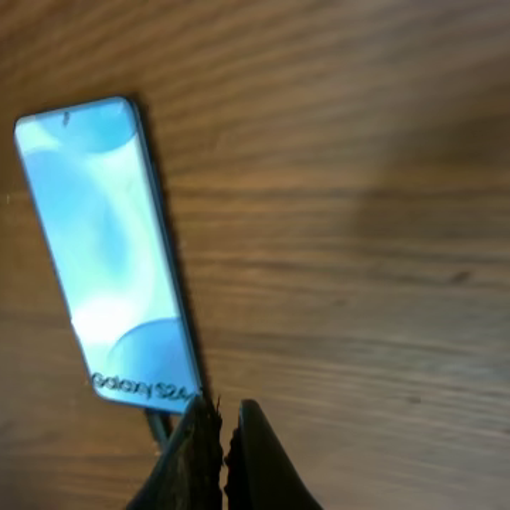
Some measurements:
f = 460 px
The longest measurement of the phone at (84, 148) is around 6.1 inches.
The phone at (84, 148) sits 8.0 inches from the camera.
